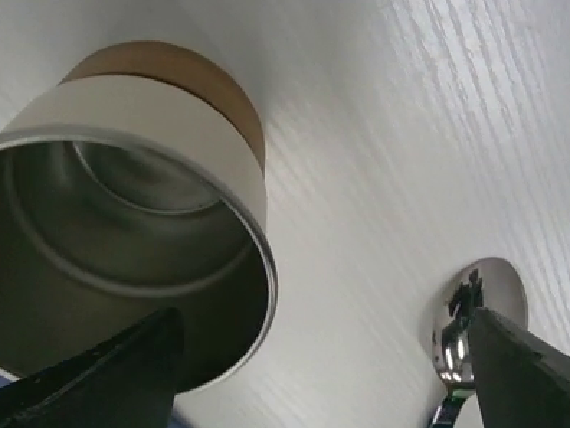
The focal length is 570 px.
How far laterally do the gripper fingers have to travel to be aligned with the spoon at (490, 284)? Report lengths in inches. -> 2.7 in to the right
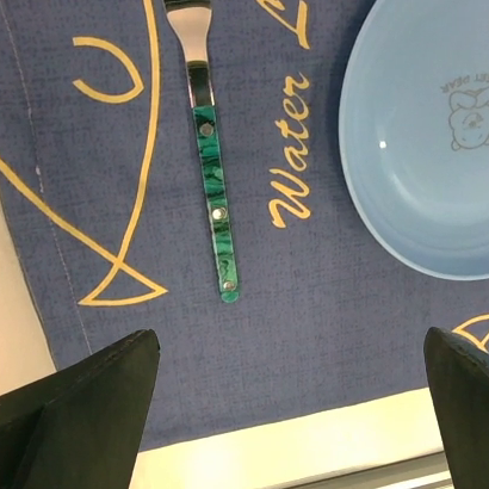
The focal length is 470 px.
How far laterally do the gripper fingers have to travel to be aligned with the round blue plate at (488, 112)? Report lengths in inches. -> 4.9 in to the right
